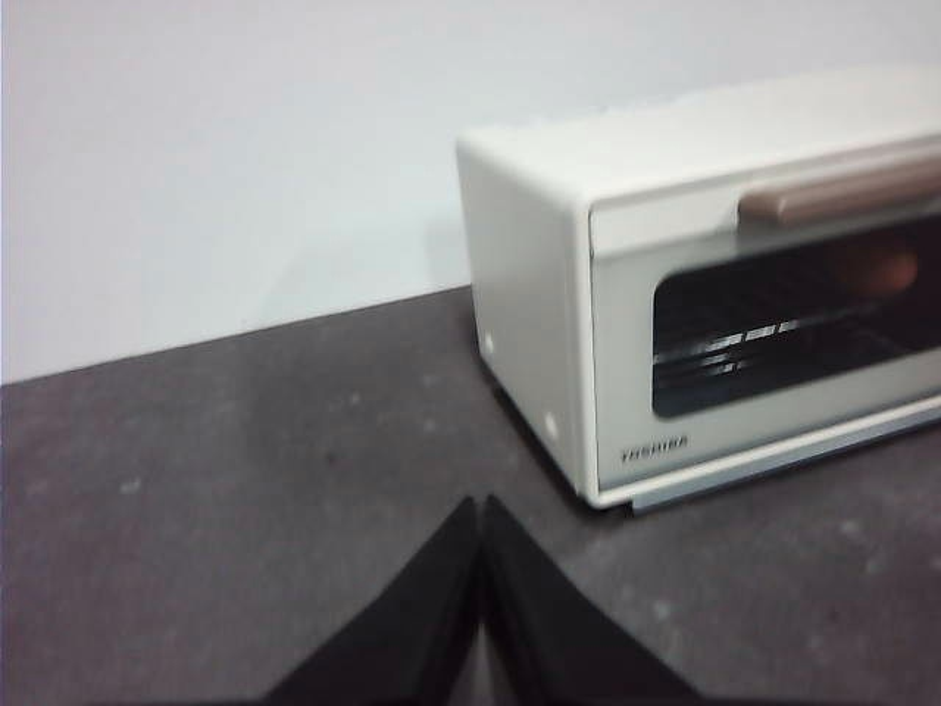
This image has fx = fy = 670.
find the forward offset of the handle at pixel <897, 184> from the fingertips along the tool axis
=> 20.3 centimeters
Aligning with the handle at pixel <897, 184>. Lateral correction? Vertical correction?
=> right 18.5 centimeters; up 3.7 centimeters
